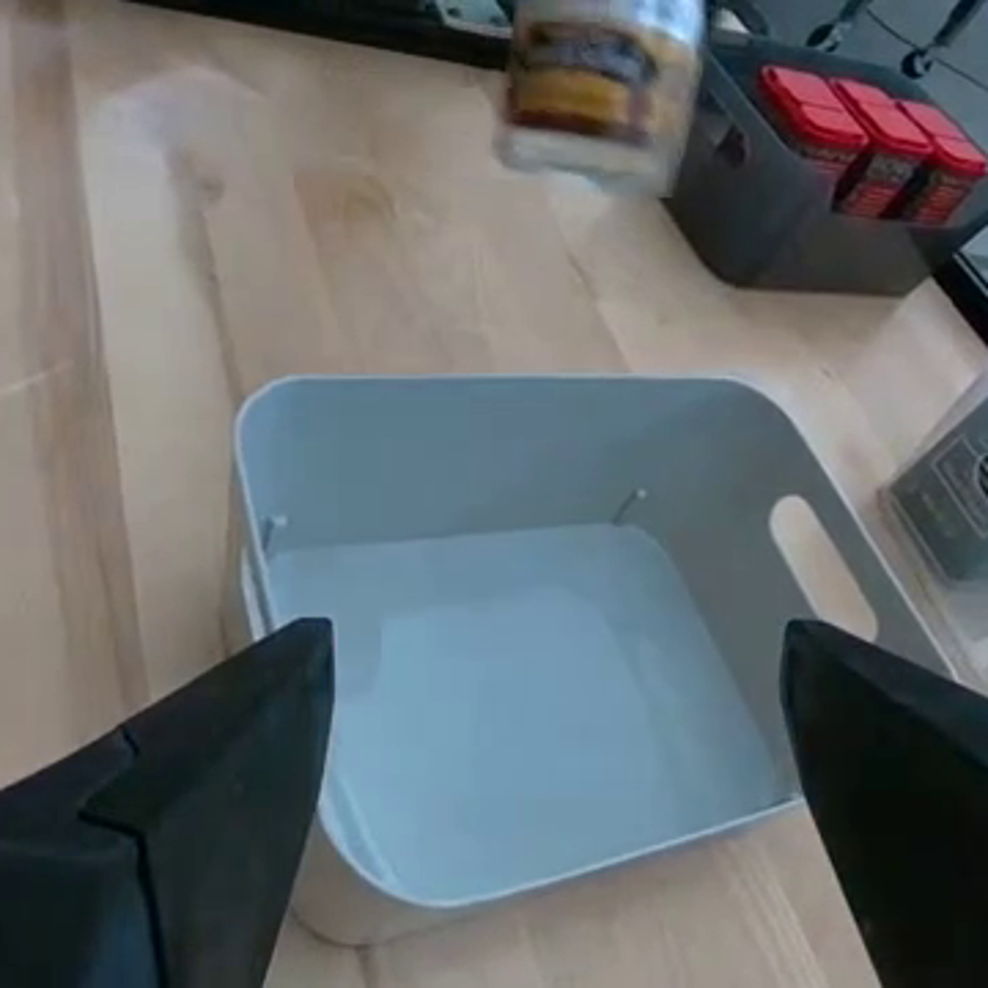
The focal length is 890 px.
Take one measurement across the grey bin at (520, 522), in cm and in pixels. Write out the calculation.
Physical size: about 15.3 cm
Edges: (551, 380), (630, 857)
Apparent size = sqrt((630 - 551)^2 + (857 - 380)^2) = 483 px
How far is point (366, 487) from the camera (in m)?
0.288
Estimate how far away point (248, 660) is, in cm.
9.1
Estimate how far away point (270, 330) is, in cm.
35.9
